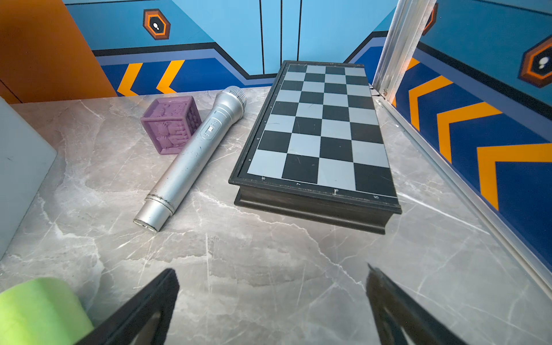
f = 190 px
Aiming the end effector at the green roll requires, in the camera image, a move down.
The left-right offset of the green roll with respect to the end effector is 14.3 centimeters left.
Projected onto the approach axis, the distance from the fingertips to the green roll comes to 0.6 centimeters.
